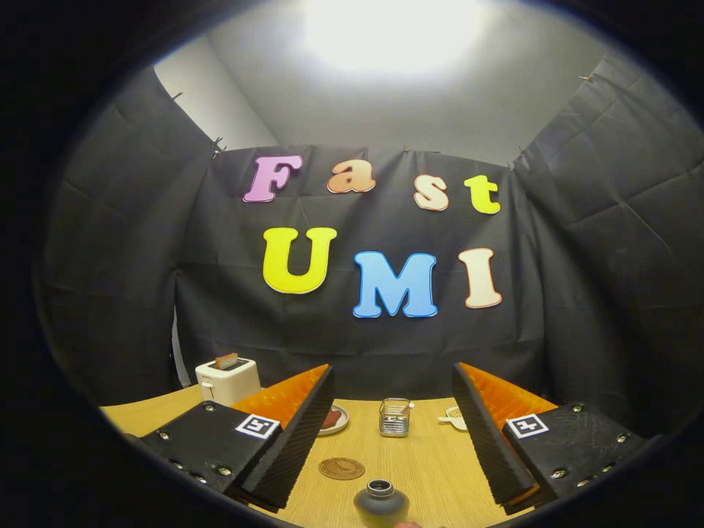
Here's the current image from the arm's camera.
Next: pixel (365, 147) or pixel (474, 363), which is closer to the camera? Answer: Pixel (474, 363).
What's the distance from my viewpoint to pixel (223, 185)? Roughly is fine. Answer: 44 in.
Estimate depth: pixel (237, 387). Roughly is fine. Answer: 22 in.
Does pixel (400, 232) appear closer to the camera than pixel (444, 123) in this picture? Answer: Yes.
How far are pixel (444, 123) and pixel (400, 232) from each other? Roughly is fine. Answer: 77 in.
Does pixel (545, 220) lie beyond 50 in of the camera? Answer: No.
